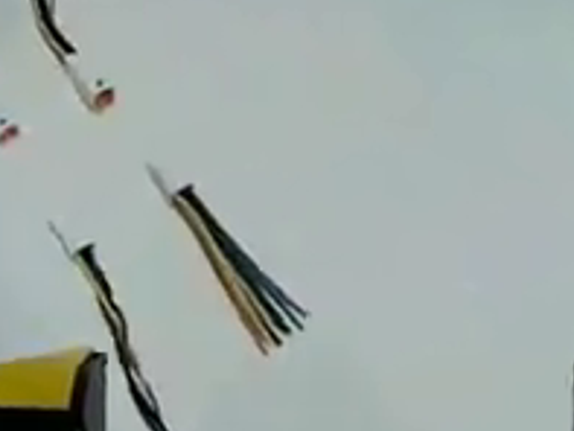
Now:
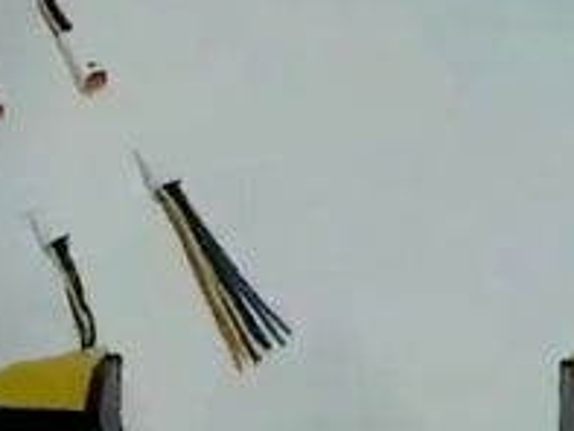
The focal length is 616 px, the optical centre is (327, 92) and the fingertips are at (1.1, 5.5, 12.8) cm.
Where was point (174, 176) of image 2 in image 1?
[187, 182]
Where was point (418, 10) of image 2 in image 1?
[396, 14]
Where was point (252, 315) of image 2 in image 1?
[272, 306]
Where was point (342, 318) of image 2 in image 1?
[351, 305]
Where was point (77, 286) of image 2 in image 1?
[106, 290]
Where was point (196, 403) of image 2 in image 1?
[218, 393]
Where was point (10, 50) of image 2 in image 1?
[18, 75]
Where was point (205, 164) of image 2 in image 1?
[215, 168]
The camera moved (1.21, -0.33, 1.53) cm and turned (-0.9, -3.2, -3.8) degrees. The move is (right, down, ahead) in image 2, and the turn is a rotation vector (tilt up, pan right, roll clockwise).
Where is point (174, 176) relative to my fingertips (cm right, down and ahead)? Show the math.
In image 1: (187, 182)
Lens distortion: small
Corrected for the turn = (187, 182) rotated by (0.9, 3.2, 3.8) degrees = (218, 163)
Parallax in x = 218 - 174 = 44 px
Pixels from centre = 218 - 327 = -109 px
Depth = (focal length × move right - pixels from centre × move ahead) / parallax = (616 × 1.21 - (-109) × 1.53) / 44 = (745.36 - (-166.77)) / 44 = 912.13 / 44 = 20.7 cm
Right of the camera ≈ -5.3 cm
Down from the camera ≈ 2.9 cm
From the fingertips = (right, down, depth) - fingertips = (-5.3, 2.9, 20.7) - (1.1, 5.5, 12.8) = (-6.4, -2.6, 7.9) cm
Is that point where the fingertips would close? no
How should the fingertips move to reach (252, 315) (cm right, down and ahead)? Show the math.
In image 1: (272, 306)
Lens distortion: large, but it has little effect on this depth
Corrected for the turn = (272, 306) rotated by (0.9, 3.2, 3.8) degrees = (293, 291)
Parallax in x = 293 - 252 = 41 px
Pixels from centre = 293 - 327 = -34 px
Depth = (focal length × move right - pixels from centre × move ahead) / parallax = (616 × 1.21 - (-34) × 1.53) / 41 = (745.36 - (-52.02)) / 41 = 797.38 / 41 = 19.4 cm
Right of the camera ≈ -2.5 cm
Down from the camera ≈ 7.5 cm
From the fingertips = (right, down, depth) - fingertips = (-2.5, 7.5, 19.4) - (1.1, 5.5, 12.8) = (-3.6, 2.0, 6.6) cm
Is that point where the fingertips would close? no
